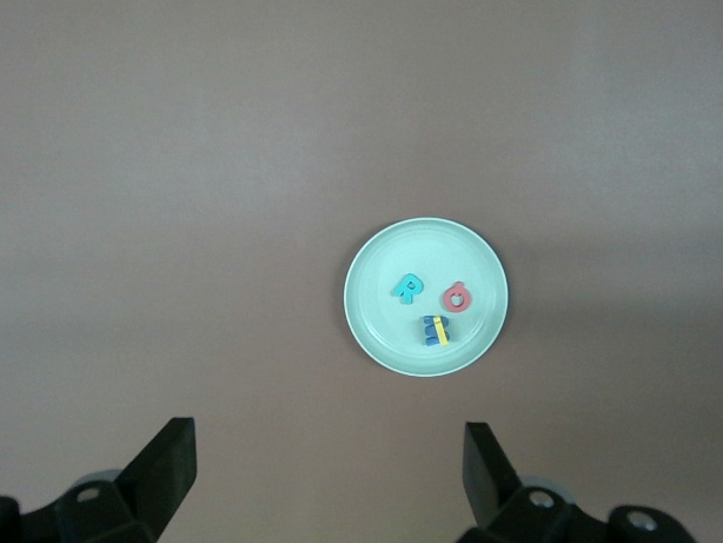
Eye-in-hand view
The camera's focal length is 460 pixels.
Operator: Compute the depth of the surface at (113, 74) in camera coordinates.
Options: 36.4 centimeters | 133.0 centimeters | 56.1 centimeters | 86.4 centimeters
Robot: 56.1 centimeters
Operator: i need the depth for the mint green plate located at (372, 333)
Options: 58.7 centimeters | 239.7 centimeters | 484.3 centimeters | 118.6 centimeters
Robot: 58.7 centimeters
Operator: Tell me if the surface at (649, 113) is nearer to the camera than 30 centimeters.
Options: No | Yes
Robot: No
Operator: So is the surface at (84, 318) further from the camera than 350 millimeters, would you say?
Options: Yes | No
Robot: Yes
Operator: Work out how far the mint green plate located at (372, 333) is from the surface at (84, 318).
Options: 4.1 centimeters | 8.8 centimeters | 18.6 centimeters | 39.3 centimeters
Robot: 39.3 centimeters
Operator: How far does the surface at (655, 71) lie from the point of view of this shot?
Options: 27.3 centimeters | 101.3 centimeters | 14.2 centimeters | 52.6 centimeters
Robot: 52.6 centimeters
